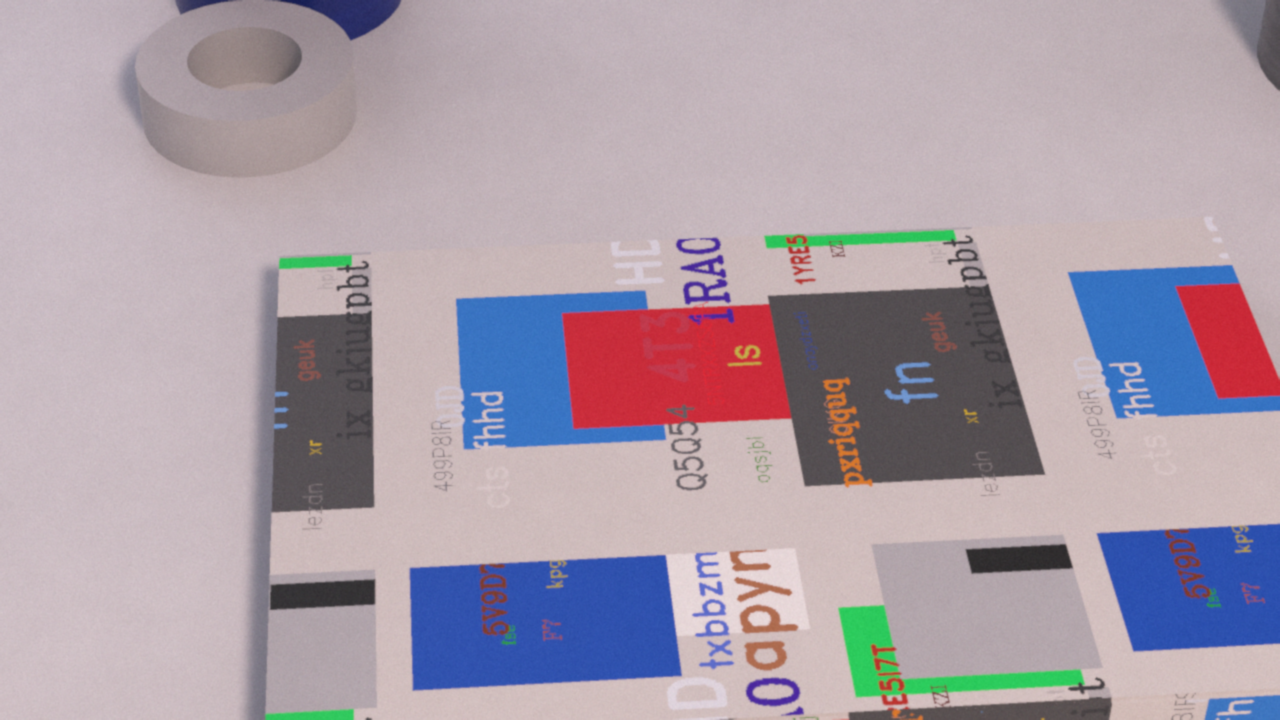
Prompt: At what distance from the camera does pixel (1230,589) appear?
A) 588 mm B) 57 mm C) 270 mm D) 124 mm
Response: A) 588 mm

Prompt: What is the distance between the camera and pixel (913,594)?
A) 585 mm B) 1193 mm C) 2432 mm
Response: A) 585 mm

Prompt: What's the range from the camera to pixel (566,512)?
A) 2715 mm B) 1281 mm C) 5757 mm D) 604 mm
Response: D) 604 mm

